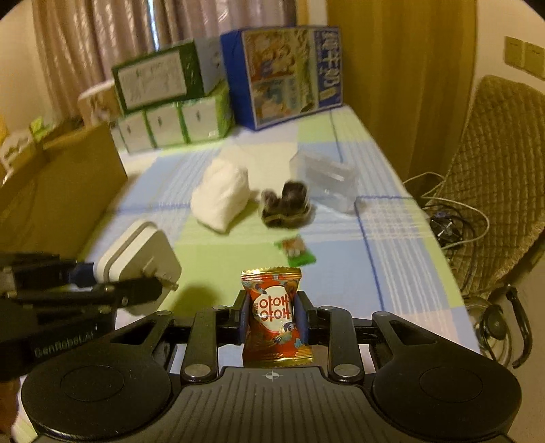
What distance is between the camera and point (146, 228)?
180 millimetres

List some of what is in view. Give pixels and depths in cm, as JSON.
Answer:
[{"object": "red snack packet", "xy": [271, 315], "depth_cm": 13.3}]

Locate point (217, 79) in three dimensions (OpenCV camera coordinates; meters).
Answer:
(-0.129, -0.371, 0.514)

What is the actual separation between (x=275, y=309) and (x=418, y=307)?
156 millimetres

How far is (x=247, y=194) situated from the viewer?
12.73 inches

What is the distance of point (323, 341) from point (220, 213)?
0.754 ft

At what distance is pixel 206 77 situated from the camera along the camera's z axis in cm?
44.3

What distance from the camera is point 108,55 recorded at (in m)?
1.064

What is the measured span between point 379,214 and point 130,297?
0.289 metres

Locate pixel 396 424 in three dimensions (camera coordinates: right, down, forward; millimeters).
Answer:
(26, 39, 37)

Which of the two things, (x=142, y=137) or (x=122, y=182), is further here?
(x=142, y=137)

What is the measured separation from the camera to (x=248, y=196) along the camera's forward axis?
0.328 meters

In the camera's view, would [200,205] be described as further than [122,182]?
No

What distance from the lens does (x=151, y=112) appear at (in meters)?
0.458

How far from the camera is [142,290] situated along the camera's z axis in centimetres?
15.6

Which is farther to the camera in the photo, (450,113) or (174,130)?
(450,113)

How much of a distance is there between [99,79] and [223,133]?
146.3 centimetres

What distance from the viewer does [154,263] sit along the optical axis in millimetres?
175
